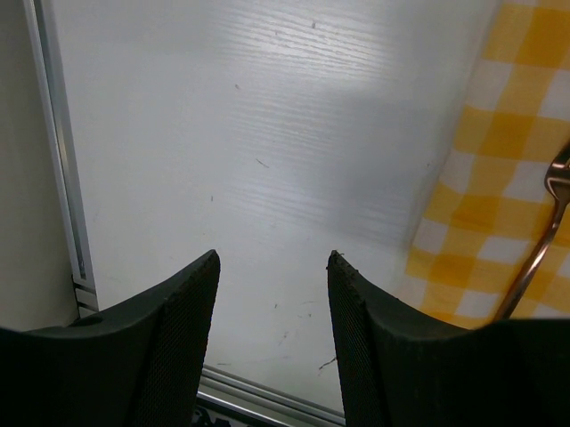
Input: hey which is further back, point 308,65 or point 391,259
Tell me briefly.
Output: The farther one is point 391,259.
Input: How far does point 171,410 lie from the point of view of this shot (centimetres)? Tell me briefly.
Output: 8.7cm from the camera.
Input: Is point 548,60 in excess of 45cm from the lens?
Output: Nope.
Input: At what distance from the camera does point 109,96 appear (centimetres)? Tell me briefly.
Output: I'd estimate 27.6cm.
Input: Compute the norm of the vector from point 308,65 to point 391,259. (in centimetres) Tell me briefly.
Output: About 15.2cm apart.
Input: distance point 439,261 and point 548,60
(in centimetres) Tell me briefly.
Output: Somewhere around 13.3cm.
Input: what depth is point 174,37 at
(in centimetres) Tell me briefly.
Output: Depth: 24.2cm.
